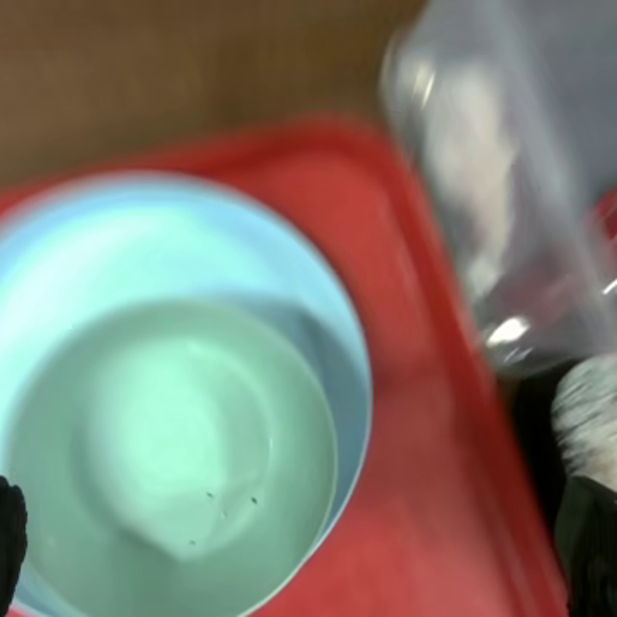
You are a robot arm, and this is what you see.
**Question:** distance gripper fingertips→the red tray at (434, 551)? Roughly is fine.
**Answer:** About 20 centimetres.

